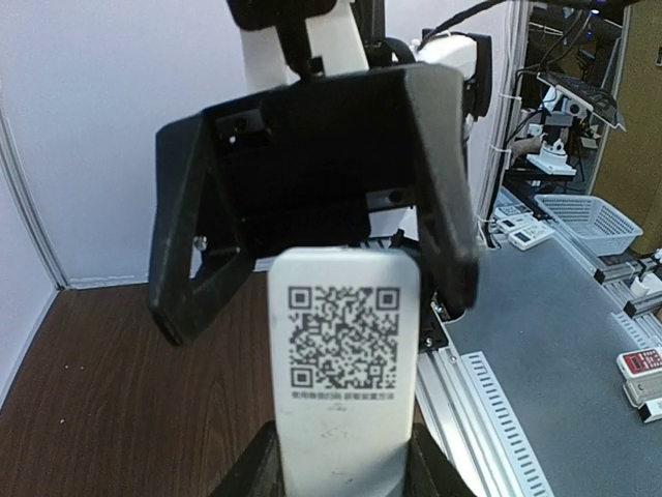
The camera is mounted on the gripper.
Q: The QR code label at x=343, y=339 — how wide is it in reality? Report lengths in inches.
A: 1.0 in
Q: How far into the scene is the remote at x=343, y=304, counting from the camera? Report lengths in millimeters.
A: 77 mm
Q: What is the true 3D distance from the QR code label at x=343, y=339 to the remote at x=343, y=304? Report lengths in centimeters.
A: 0.8 cm
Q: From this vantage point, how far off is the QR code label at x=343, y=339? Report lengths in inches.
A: 3.0 in
